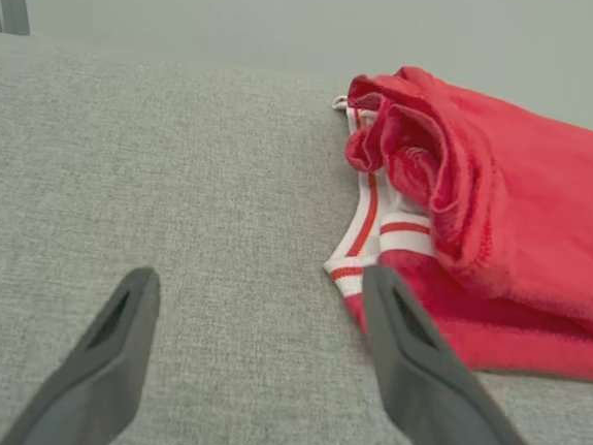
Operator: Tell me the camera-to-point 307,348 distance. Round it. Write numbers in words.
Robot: Sixteen centimetres.
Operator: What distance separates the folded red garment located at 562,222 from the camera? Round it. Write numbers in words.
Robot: Nineteen centimetres.
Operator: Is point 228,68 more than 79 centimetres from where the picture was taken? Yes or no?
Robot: No.
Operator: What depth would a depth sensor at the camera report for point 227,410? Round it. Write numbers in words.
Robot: Fourteen centimetres.
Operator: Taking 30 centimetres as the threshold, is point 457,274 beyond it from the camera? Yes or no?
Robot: No.
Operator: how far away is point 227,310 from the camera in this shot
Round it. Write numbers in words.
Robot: Sixteen centimetres.
